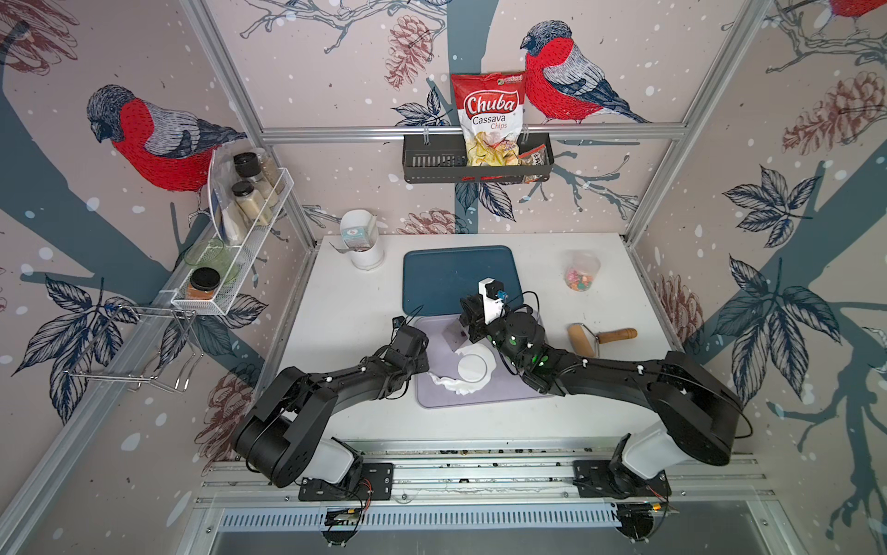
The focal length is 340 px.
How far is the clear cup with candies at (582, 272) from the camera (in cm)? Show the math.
Edges: (582, 252), (582, 291)
Real span ≈ 12.9 cm
Span in pixels = 291 − 252 = 39 px
Depth = focal length × real span ÷ span in pixels = 340 × 12.9 ÷ 39 = 112.5 cm
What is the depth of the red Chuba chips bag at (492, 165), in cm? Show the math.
Edges: (467, 166), (518, 164)
Real span ≈ 13.4 cm
Span in pixels = √((518 − 467)² + (166 − 164)²) = 51 px
Depth = focal length × real span ÷ span in pixels = 340 × 13.4 ÷ 51 = 89.3 cm
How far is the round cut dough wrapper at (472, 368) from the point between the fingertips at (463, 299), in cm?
23.0
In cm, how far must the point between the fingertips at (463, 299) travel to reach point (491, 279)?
12.4
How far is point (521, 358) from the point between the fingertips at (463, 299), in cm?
20.9
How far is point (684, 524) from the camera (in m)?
0.704
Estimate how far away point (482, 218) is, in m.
1.225
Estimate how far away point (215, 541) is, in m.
0.688
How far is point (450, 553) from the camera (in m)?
0.667
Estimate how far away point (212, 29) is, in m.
0.747
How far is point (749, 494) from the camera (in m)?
0.731
